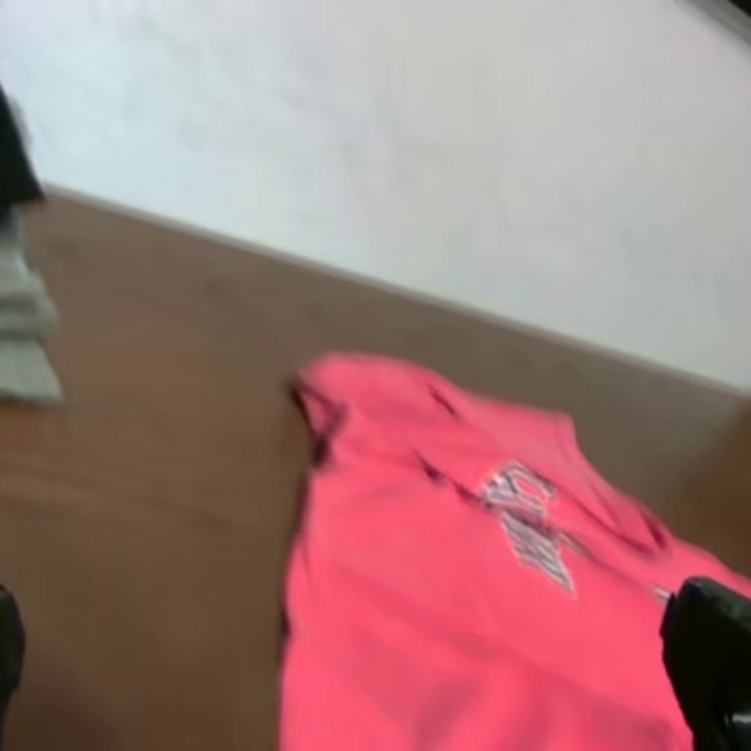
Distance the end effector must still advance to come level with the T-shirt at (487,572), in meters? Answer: 0.237
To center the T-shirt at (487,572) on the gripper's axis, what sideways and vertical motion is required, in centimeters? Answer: right by 8.4, down by 20.7
